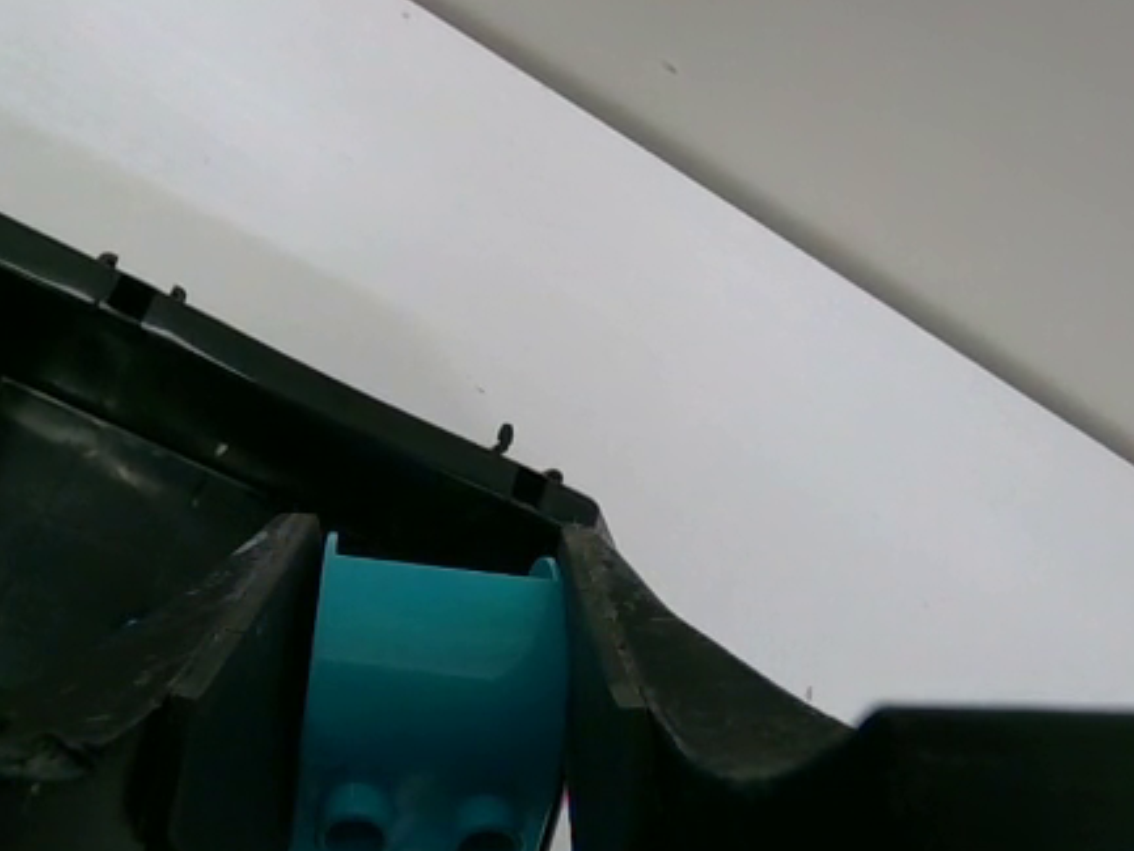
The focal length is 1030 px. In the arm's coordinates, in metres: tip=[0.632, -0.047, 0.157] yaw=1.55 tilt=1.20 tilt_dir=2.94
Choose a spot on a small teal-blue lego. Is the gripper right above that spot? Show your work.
Small teal-blue lego: pixel (433, 724)
Where the gripper would land: (241, 623)
Error right in the image ≈ -0.008 m (as if seen from straight overhead; perspective puts the point's pixel right of the landing spot)
Error up in the image ≈ -0.025 m
Image right, in the arm's axes = (cos(yaw), sin(yaw)) = (cos(1.55), sin(1.55)) = (0.021, 1.000)
Image up, in the arm's axes = (-sin(yaw), cos(yaw)) = (-1.000, 0.021)
Move = error right × image right + error up × image up = -0.008 × (0.021, 1.000) + (-0.025) × (-1.000, 0.021) = (0.025, -0.009) m
New position = tip + move = (0.632, -0.047) + (0.025, -0.009) = (0.657, -0.056) m
Length of the move = √(0.025² + (-0.009)²) = 0.027 m
Lined up (within 0.02 m)? 0.027 ≥ 0.02, so no
